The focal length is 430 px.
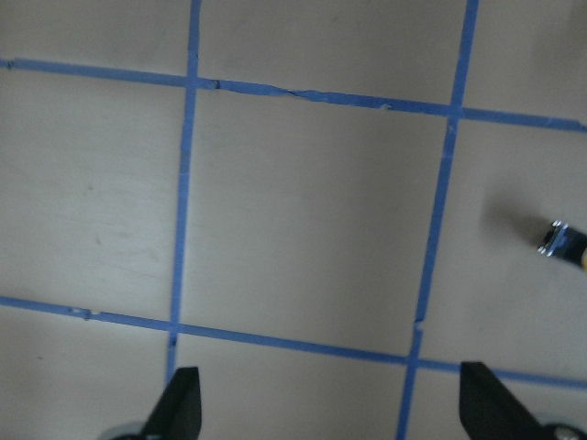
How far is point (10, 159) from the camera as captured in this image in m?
0.425

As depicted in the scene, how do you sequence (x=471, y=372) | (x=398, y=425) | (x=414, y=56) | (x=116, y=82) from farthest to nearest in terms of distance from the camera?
(x=398, y=425) → (x=116, y=82) → (x=414, y=56) → (x=471, y=372)

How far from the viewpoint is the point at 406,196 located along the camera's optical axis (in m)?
0.393

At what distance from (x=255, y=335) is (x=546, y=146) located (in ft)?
1.057

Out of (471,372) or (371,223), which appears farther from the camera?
(371,223)

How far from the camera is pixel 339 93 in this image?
1.260 ft

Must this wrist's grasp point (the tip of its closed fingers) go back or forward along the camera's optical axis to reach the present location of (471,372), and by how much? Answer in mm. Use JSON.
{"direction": "back", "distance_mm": 24}

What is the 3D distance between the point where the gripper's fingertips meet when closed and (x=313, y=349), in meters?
0.276

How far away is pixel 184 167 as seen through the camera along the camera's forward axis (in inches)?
16.09

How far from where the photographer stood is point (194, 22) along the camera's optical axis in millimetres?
386

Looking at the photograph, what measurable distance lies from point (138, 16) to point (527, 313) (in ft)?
1.490

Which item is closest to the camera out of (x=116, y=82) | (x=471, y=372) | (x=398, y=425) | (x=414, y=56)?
(x=471, y=372)

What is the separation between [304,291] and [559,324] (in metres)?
0.241

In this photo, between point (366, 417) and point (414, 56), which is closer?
point (414, 56)

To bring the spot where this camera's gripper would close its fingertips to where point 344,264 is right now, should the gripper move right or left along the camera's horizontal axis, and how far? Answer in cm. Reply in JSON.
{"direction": "right", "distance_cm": 3.5}

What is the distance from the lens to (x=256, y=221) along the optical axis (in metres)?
0.411

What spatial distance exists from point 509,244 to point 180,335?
1.089ft

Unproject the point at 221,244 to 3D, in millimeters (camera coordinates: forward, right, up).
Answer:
(418, -72, -24)

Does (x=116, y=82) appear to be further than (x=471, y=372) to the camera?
Yes

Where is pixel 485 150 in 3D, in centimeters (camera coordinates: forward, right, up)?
(38.0, 16.9, 6.2)

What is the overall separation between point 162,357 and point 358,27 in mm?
373

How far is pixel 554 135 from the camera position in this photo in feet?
1.220

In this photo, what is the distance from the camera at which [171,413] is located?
0.379ft

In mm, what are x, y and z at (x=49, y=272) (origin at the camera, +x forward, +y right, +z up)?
(441, -254, -55)

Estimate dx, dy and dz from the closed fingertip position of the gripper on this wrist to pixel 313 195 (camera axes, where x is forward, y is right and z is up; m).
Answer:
(0.241, 0.005, 0.081)

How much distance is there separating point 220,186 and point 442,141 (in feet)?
0.684

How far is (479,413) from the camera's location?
12.9 centimetres
